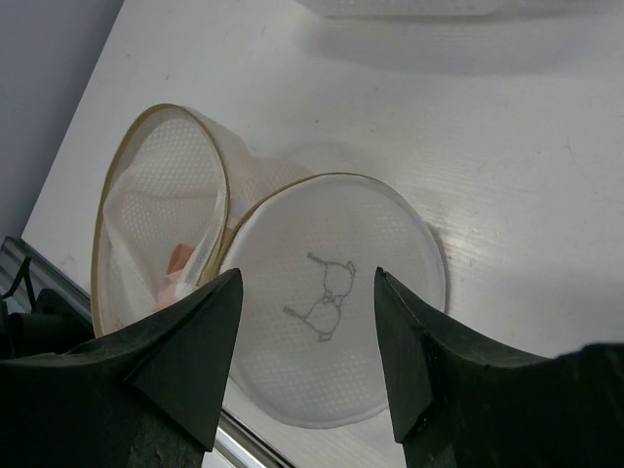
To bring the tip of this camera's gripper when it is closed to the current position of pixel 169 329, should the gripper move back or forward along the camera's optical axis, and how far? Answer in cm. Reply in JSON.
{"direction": "back", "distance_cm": 6.1}

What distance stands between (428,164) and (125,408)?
0.930ft

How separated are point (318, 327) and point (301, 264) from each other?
1.64 inches

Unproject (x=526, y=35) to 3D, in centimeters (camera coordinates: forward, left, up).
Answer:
(29.2, -15.9, 15.1)

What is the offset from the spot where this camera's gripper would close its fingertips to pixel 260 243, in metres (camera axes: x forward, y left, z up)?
(0.072, 0.029, 0.012)

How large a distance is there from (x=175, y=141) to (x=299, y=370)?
0.18 meters

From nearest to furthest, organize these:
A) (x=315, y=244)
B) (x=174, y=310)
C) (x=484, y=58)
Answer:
(x=174, y=310), (x=315, y=244), (x=484, y=58)

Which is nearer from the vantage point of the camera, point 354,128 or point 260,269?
point 260,269

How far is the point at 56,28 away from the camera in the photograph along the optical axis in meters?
0.62

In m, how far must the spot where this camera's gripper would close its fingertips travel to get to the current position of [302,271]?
0.09

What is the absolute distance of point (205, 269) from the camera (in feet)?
0.70

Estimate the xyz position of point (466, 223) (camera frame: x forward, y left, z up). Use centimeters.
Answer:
(28.1, -10.8, 0.6)

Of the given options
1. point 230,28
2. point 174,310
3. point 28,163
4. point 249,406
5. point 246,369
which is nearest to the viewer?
point 174,310

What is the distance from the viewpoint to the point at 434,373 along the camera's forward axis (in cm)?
7.0

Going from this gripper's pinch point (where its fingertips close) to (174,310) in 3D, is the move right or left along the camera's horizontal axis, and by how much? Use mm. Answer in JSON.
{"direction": "left", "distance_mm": 33}

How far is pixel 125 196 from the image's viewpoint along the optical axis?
29.5 cm

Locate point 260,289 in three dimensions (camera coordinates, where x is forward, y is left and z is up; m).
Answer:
(0.223, 0.034, -0.033)

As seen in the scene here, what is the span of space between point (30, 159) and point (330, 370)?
676mm

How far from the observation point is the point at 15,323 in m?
0.42

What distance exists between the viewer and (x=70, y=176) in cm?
59.8

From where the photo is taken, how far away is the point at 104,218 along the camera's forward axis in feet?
0.96

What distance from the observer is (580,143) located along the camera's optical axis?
0.26 m

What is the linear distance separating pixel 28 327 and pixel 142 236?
9.99 inches

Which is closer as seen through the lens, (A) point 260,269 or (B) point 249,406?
(A) point 260,269

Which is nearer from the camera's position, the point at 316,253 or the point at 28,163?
the point at 316,253

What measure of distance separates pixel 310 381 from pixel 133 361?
0.18 m

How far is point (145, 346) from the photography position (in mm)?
76
